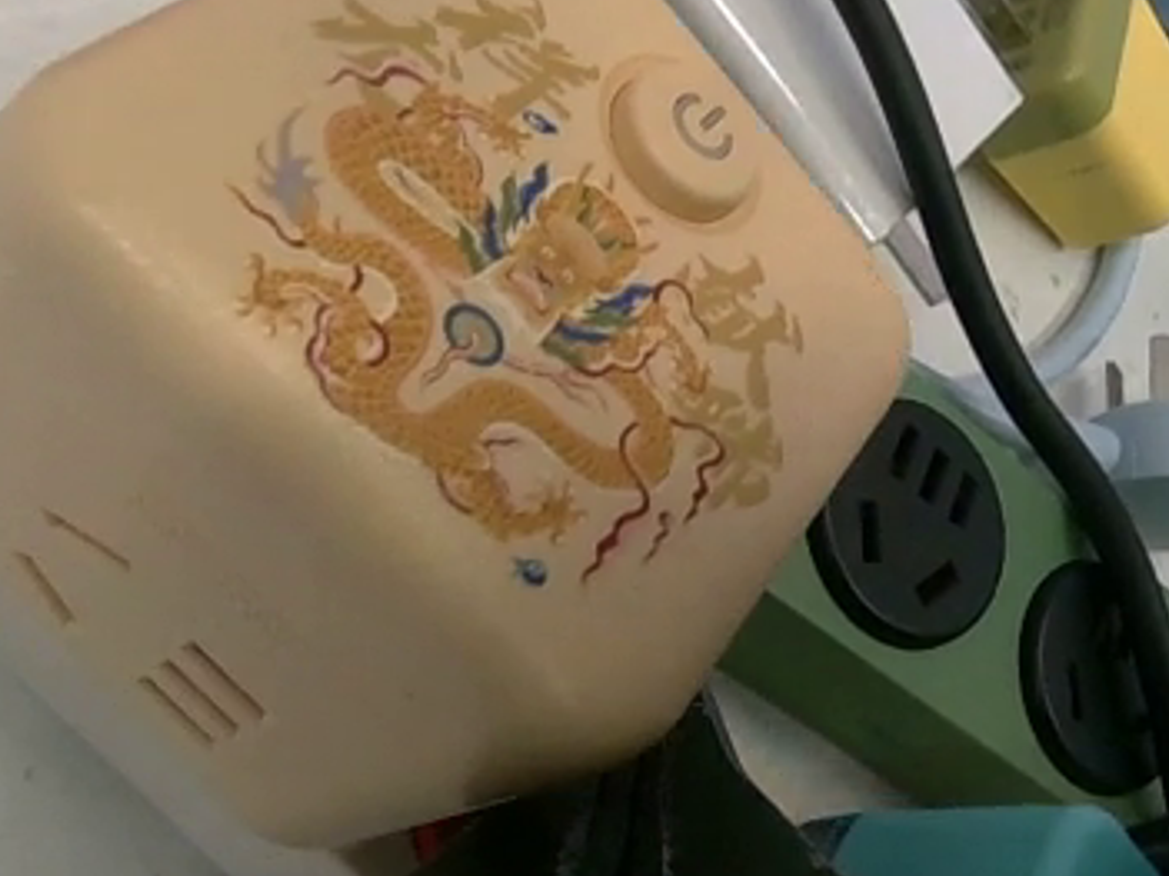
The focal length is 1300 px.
[request] If the fingers spread to 3.3 centimetres, is the beige dragon-printed cube adapter too wide for them? True or false?
[reply] True.
[request] Compared with the beige dragon-printed cube adapter, is the yellow plug further right or left in the photo?
[reply] Right.
[request] In camera depth, does carrying the beige dragon-printed cube adapter to the yellow plug take it farther from the lens or closer to the lens?
[reply] Farther.
[request] To bring the yellow plug over to the beige dragon-printed cube adapter, does the robot need to move it down or up in the image?
[reply] Down.
